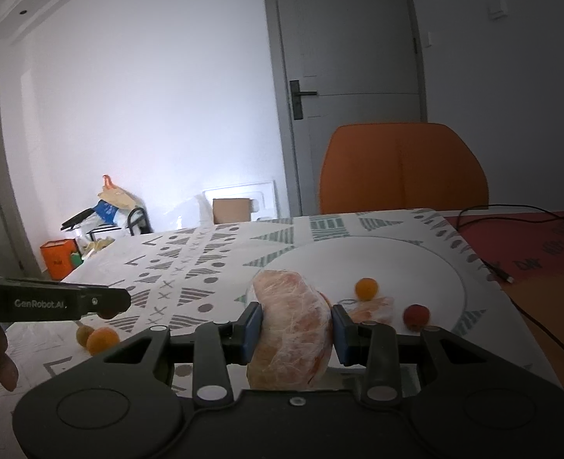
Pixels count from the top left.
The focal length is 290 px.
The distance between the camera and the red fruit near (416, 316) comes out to 224 mm.
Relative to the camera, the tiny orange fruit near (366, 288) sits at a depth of 282 mm.
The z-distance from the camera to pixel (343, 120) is 1569 mm.
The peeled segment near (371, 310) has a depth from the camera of 242 mm.
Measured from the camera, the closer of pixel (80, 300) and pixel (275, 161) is pixel (80, 300).
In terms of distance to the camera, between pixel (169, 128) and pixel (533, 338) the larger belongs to pixel (169, 128).
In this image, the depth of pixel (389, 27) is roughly 1324 mm.
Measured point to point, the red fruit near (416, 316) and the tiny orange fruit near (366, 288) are 67 mm apart.
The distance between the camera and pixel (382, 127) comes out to 755 mm.
